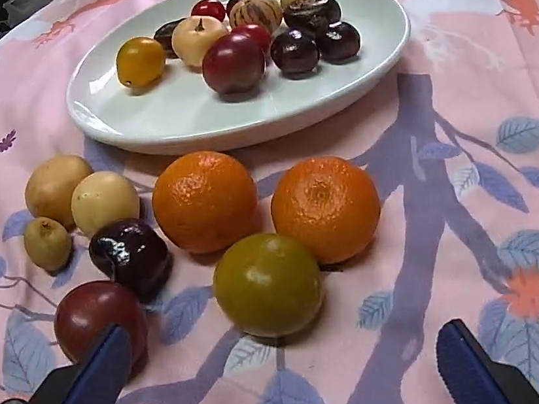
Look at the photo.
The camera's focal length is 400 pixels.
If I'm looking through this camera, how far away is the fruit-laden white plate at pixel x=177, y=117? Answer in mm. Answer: 252 millimetres
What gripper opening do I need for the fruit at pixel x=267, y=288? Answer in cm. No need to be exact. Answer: 4 centimetres
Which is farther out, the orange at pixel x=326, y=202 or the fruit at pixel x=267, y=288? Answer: the orange
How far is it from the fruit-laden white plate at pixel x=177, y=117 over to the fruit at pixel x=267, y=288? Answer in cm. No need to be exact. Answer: 16 centimetres
